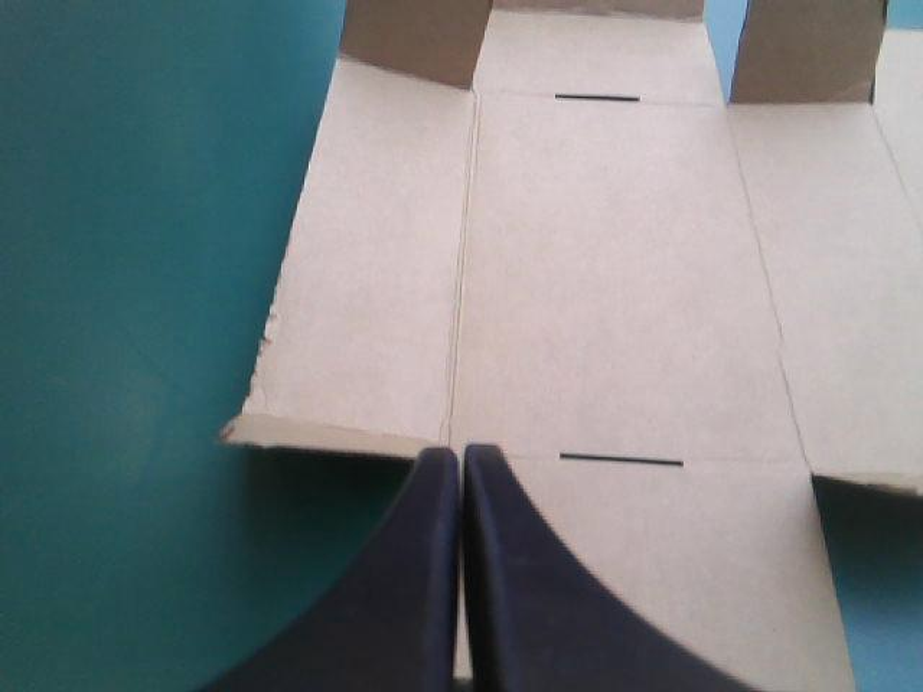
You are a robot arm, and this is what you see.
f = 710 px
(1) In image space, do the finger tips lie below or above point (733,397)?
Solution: Below.
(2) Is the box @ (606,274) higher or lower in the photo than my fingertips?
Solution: Higher.
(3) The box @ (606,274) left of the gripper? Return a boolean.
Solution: False
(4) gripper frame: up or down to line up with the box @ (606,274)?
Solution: Down.
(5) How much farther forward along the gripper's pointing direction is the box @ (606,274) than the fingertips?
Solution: 10.9 inches.
